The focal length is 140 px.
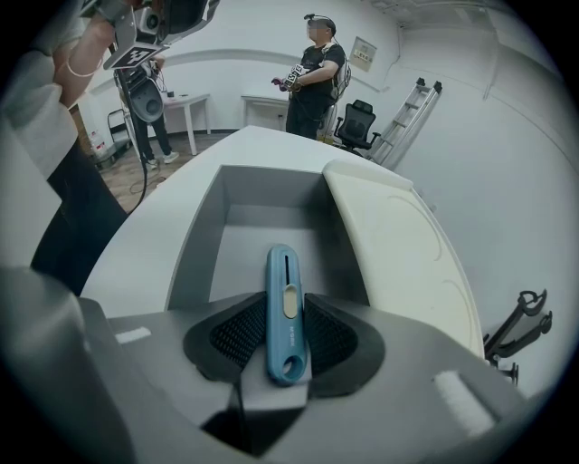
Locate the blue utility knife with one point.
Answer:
(285,313)

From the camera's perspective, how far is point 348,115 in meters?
1.591

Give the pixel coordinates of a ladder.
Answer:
[407, 117]

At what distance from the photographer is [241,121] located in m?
1.830

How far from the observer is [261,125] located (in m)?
1.946

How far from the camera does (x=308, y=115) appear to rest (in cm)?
90.0

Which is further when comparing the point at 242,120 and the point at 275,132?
the point at 242,120

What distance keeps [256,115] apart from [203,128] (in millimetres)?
917

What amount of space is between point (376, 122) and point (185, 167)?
9.590 ft

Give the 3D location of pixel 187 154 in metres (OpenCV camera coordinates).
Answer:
(-1.290, -0.946, 1.417)

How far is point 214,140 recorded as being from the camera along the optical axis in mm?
1713

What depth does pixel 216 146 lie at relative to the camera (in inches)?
9.40

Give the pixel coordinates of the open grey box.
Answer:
[194, 244]

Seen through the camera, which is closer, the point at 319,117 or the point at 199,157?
the point at 199,157

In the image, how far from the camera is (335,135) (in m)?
1.605

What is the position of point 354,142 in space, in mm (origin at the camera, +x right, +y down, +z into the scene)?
(822, -1042, 1426)

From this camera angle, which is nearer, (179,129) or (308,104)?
(308,104)

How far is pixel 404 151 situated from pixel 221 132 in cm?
289.3

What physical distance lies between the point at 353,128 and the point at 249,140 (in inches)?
84.42

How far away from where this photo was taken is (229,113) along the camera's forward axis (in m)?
1.685

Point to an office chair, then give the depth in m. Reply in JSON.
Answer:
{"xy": [355, 122], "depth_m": 1.602}
